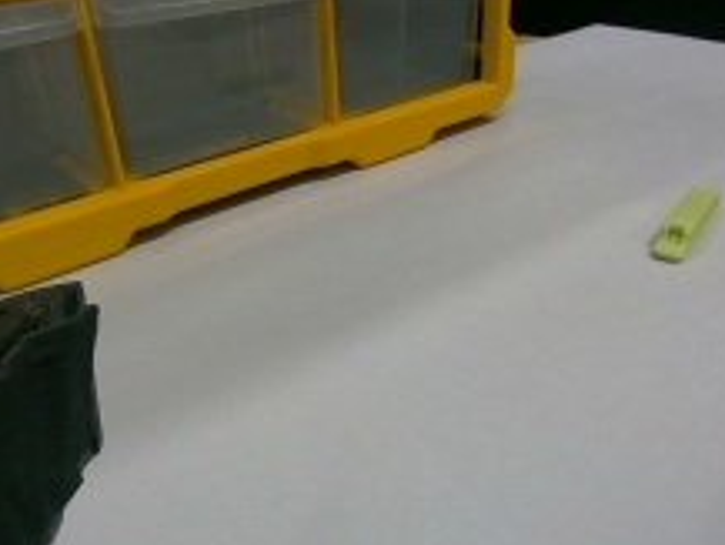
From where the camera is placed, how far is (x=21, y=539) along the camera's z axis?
7.9 centimetres

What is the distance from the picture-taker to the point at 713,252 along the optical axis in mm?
304

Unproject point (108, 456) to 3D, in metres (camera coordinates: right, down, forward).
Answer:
(-0.074, 0.054, 0.212)

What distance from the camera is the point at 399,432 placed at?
0.216 m

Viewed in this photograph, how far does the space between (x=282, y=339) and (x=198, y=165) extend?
126mm

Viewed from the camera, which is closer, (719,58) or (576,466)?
(576,466)

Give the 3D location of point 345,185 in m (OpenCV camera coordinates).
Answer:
(-0.009, -0.046, 0.384)

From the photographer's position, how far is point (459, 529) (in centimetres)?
18.3

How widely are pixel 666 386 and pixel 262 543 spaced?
13.5cm

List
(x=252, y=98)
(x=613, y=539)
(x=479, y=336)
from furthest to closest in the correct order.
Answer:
(x=252, y=98)
(x=479, y=336)
(x=613, y=539)

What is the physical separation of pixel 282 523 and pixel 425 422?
0.055 metres

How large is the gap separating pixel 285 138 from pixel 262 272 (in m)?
0.098

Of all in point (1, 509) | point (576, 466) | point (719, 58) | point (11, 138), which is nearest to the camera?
point (1, 509)

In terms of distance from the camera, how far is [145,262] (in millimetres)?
319

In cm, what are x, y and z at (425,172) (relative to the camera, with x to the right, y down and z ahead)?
(3.5, -5.4, 39.6)

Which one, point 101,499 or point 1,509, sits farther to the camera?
point 101,499

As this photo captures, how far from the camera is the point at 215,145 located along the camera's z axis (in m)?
0.354

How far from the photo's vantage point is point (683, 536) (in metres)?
0.178

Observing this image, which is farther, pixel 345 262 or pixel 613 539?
pixel 345 262

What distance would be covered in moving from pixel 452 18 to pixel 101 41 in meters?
0.209

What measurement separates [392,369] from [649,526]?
3.73 inches

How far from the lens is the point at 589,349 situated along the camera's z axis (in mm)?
247

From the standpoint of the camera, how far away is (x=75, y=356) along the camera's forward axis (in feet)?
0.296
